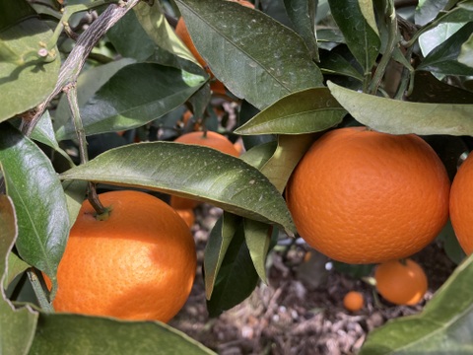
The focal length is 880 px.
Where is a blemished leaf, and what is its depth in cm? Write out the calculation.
Pixel: (189, 177)
Opposite edges: (61, 174), (284, 201)
Apparent size = √((284 - 61)² + (201 - 174)²) = 225 px
Real size ≈ 9.8 cm
Distance = focal length × real size / apparent size = 880 × 9.8 / 225 = 38.3 cm
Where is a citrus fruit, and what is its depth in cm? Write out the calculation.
Pixel: (369, 194)
Opposite edges: (286, 196), (447, 194)
Apparent size = √((447 - 286)² + (196 - 194)²) = 161 px
Real size ≈ 7.2 cm
Distance = focal length × real size / apparent size = 880 × 7.2 / 161 = 39.4 cm
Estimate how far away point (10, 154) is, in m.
0.373
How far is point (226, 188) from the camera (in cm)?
38.5
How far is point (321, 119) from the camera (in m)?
0.405
